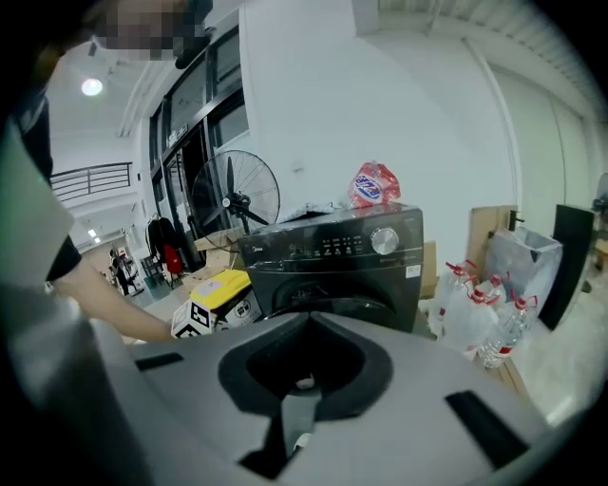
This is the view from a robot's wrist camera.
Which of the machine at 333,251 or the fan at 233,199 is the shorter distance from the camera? The machine.
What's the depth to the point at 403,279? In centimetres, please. 34.0 cm.
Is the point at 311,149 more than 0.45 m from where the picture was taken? Yes.
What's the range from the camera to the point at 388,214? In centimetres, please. 31.5 cm.
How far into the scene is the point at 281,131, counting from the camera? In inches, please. 40.7 in.
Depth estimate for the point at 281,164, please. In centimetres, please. 113.2 cm.
